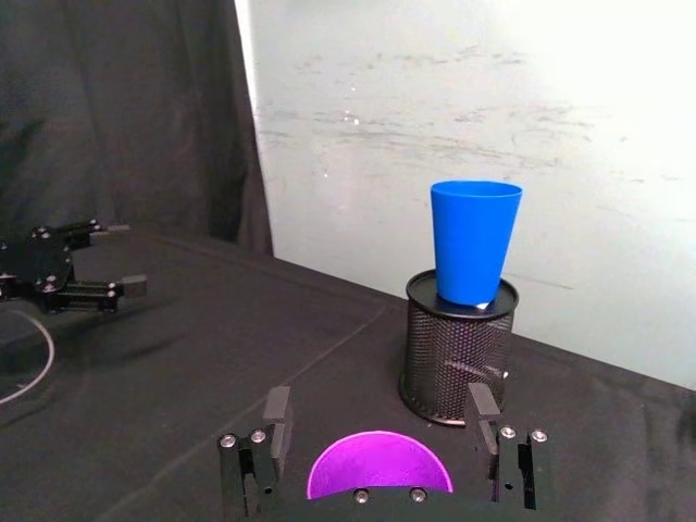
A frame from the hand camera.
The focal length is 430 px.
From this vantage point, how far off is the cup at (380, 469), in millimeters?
227mm
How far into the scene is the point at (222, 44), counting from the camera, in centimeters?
91.3cm
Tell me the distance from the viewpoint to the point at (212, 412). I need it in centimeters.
34.7cm
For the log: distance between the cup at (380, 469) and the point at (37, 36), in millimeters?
839mm
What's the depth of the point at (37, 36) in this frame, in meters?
0.686m
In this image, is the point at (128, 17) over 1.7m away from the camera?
no
